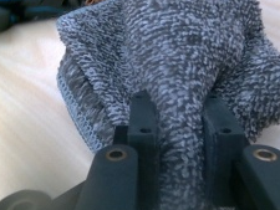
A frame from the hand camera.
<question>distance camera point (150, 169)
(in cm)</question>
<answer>Around 7.5 cm.</answer>
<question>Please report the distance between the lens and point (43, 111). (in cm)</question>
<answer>16.8 cm, roughly.</answer>
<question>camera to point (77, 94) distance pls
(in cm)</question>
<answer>Estimated at 11.7 cm.</answer>
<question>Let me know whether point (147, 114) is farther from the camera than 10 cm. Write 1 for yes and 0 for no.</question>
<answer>0</answer>
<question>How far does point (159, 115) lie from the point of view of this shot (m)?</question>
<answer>Somewhere near 0.086 m.</answer>
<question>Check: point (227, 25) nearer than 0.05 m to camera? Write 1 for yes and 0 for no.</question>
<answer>0</answer>
